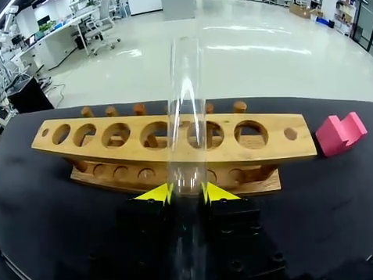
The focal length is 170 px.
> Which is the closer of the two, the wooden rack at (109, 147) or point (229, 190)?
the wooden rack at (109, 147)
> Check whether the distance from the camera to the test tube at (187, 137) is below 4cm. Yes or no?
no
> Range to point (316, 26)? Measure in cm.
279.3cm
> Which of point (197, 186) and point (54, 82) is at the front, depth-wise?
point (197, 186)
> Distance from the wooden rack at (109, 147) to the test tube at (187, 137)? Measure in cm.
5.6cm
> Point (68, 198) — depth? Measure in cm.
16.3cm
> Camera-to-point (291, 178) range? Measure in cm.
15.6cm
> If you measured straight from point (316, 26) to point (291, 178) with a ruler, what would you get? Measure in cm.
558.5cm
